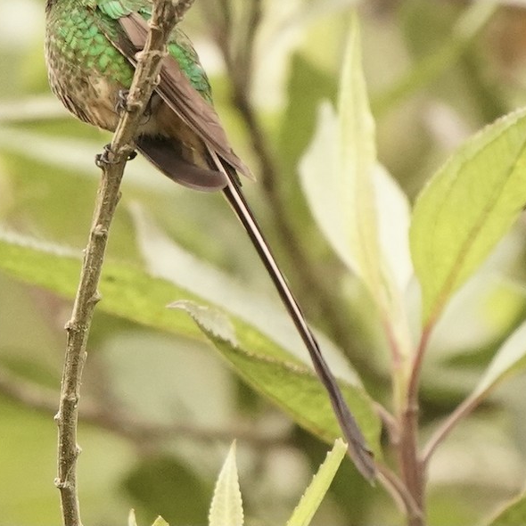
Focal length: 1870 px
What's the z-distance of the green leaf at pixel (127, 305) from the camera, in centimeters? 48.6 cm
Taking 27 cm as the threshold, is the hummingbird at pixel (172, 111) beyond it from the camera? yes
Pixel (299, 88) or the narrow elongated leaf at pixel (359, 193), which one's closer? the narrow elongated leaf at pixel (359, 193)
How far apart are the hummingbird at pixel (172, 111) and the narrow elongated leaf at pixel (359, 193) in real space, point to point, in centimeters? 5.3 cm
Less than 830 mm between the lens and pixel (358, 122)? yes
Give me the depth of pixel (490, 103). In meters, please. 0.725 m
